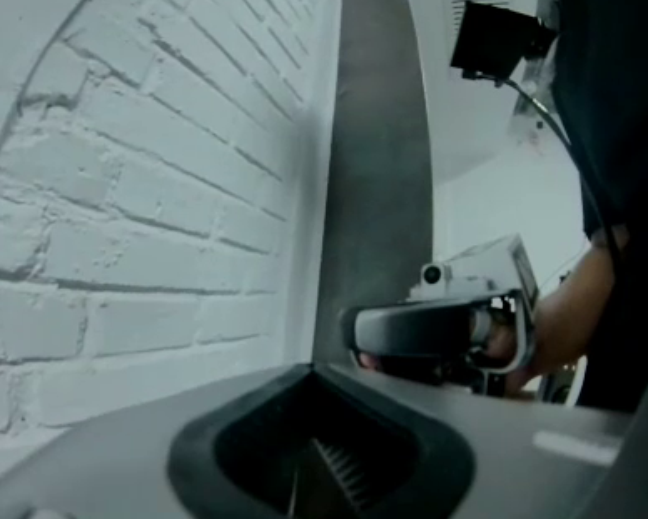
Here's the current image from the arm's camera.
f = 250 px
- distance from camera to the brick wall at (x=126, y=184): 0.174 m
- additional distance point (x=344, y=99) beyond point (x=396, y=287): 0.083 m
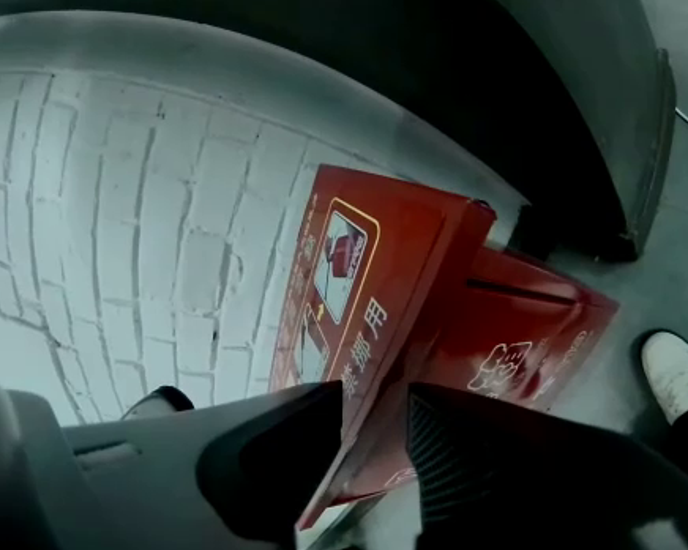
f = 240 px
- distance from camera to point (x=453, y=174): 0.328 m
